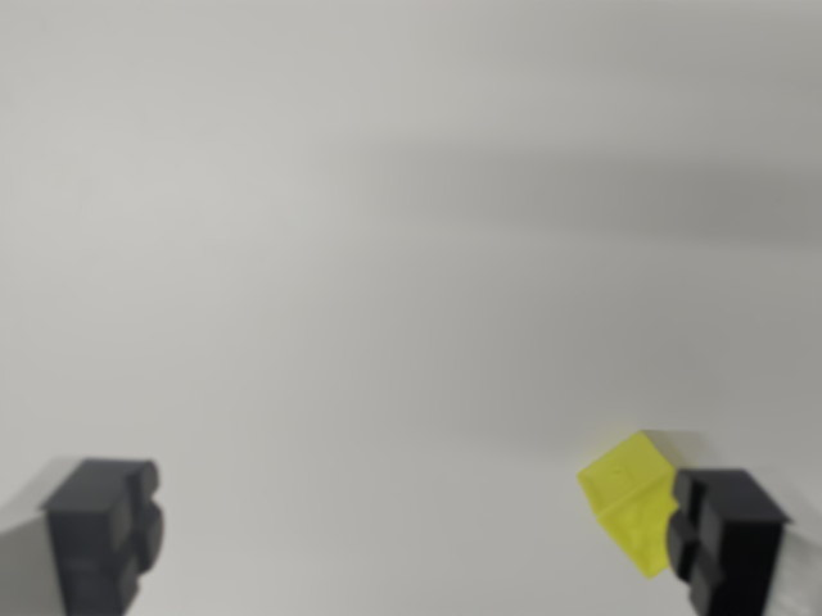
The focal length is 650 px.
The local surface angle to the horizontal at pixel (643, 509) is 1 degree.
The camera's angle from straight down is 13 degrees.
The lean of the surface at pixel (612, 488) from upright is 1 degree.
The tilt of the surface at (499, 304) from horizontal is 0 degrees.
